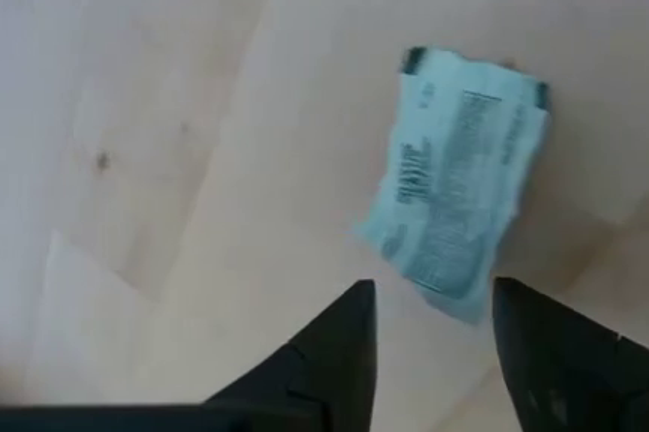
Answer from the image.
Prompt: What length does the pale green packet @ (466,137) have?
Response: 5.0 cm

Prompt: Estimate the pale green packet @ (466,137)'s real width, not how big it looks in the image.
Response: 2.9 cm

Prompt: How far back from the lens is the pale green packet @ (466,137)?
Response: 10.1 cm

